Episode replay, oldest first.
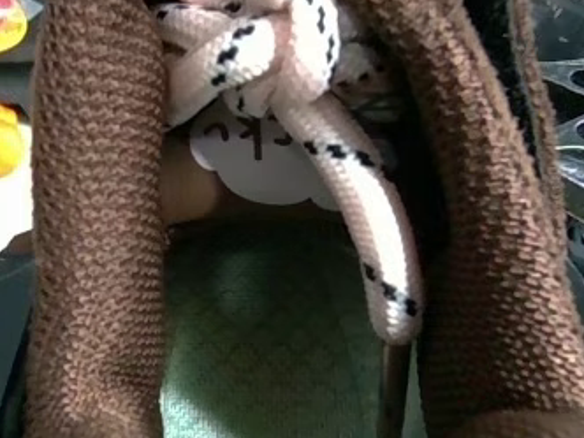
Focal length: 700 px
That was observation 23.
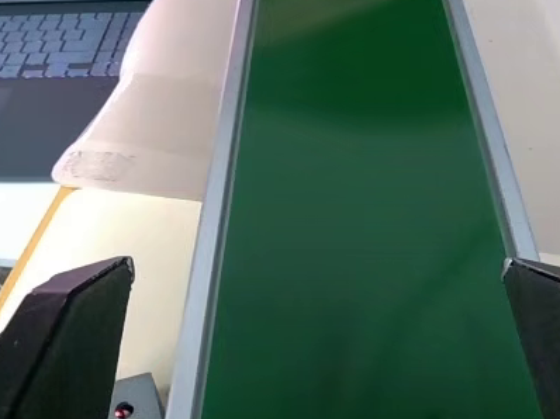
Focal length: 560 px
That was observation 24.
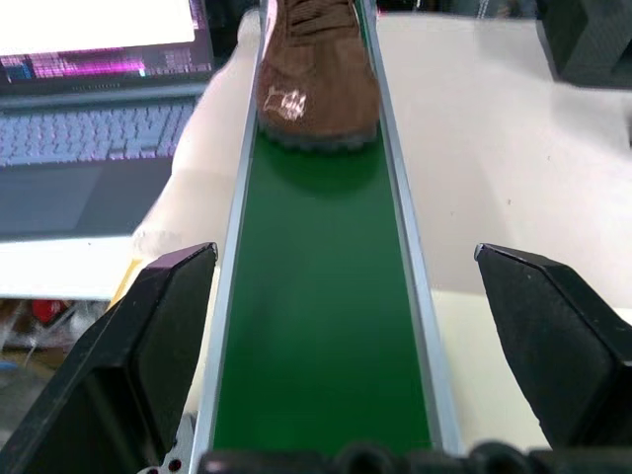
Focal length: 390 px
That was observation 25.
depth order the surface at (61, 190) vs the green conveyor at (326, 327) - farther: surface at (61, 190)
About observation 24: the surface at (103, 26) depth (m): 0.44
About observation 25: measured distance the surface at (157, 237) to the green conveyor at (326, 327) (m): 0.18
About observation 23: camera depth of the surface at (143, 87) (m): 0.06
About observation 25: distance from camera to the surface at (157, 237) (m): 0.26
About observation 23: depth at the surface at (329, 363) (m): 0.09
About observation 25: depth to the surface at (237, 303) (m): 0.14
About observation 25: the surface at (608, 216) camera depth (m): 0.27
